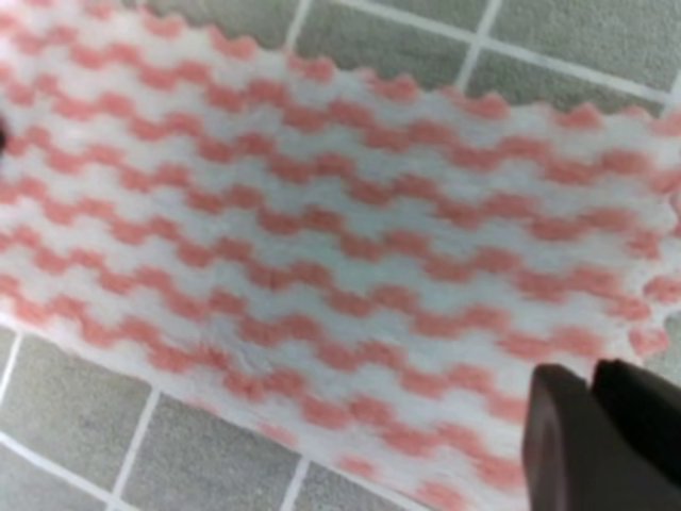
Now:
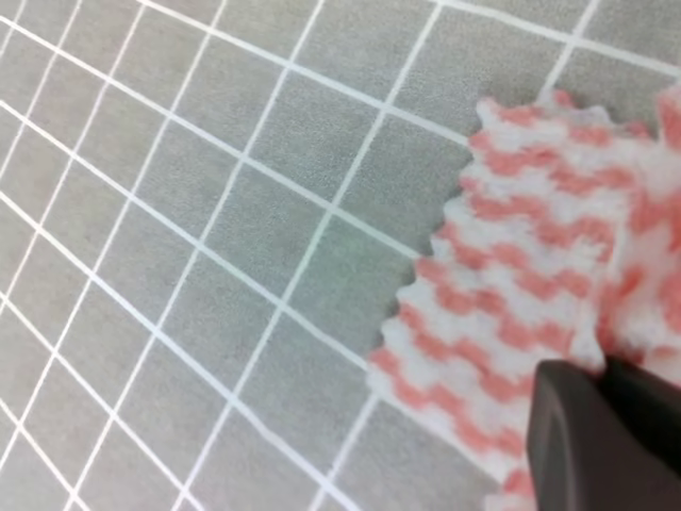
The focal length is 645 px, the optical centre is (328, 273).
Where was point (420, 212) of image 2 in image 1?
out of view
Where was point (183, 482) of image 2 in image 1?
out of view
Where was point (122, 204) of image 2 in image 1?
out of view
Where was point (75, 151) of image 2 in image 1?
out of view
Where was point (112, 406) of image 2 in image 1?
out of view
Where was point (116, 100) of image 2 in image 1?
out of view
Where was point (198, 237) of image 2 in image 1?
out of view
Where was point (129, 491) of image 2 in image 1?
out of view
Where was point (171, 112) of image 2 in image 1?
out of view
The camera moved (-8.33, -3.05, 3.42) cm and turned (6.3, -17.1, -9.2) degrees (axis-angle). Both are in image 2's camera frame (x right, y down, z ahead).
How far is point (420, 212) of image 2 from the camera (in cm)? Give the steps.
Match in image 1: out of view, so can't triangulate
Depth ≈ 20.5 cm
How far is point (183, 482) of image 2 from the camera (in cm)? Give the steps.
Match in image 1: out of view, so can't triangulate
Depth ≈ 23.7 cm
